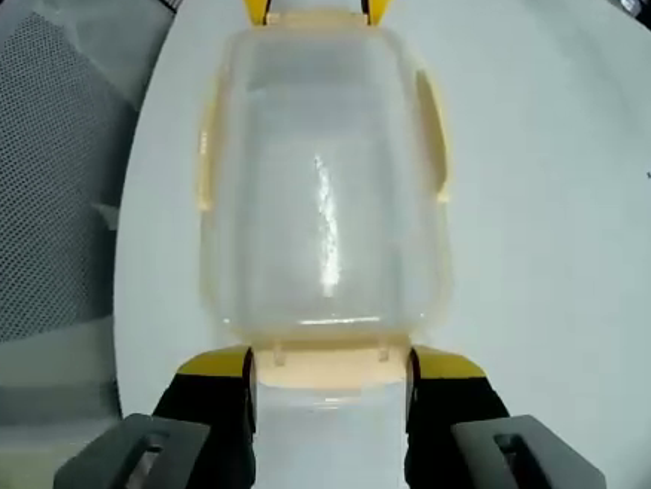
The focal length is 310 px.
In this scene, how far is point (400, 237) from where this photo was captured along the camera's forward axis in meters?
0.182

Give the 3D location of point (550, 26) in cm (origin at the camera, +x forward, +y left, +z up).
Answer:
(29.1, -34.1, 31.3)

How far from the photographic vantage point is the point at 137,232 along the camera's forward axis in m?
0.214

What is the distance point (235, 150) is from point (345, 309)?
0.122m

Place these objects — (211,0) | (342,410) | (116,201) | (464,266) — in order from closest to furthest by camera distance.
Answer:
(342,410), (464,266), (116,201), (211,0)

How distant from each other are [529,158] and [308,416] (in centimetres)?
28.0

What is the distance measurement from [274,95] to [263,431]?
0.772ft

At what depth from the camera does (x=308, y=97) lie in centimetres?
20.0

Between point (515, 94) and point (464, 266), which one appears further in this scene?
point (515, 94)

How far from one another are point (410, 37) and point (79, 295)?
0.391m

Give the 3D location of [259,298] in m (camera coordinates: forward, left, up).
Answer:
(0.171, 0.036, -0.030)

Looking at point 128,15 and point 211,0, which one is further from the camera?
point 211,0

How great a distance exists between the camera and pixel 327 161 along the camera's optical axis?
0.192m

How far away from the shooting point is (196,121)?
234mm

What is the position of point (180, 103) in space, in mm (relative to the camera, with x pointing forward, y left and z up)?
(238, 130, 123)

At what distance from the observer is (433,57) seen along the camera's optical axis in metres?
0.257

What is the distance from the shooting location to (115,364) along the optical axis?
212 millimetres

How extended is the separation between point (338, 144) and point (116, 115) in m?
0.223

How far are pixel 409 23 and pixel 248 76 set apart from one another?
19.5 cm

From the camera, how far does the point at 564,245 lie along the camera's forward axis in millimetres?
220

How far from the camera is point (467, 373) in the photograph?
0.085 meters

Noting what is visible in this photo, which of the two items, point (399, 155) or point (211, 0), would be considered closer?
point (399, 155)

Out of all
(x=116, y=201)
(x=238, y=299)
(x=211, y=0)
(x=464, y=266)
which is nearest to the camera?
(x=238, y=299)
